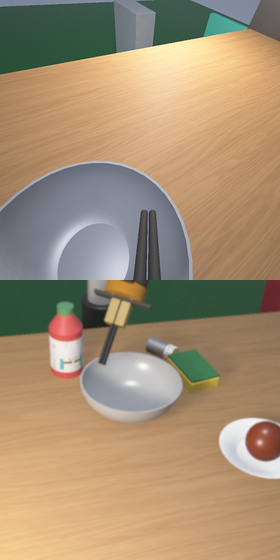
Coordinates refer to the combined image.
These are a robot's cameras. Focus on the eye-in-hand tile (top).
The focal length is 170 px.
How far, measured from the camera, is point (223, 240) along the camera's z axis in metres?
0.204

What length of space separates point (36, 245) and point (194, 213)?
0.183 metres

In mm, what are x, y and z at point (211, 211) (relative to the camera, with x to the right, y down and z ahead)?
(98, 97, 226)

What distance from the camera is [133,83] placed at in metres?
0.406

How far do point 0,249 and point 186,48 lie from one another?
621mm

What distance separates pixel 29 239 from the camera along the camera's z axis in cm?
18.5

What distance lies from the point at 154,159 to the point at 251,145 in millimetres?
186

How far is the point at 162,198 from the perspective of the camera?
187 mm

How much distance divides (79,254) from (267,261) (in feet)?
0.707

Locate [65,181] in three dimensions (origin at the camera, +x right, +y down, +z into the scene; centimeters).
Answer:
(-8.5, 4.8, 20.4)

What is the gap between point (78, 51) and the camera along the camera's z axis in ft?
7.733

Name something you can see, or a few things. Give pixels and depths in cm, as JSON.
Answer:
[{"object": "bowl", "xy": [80, 228], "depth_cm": 20.6}]

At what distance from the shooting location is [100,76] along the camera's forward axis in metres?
0.418

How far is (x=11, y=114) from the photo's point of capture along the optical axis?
32.3cm

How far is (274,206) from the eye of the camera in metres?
0.233
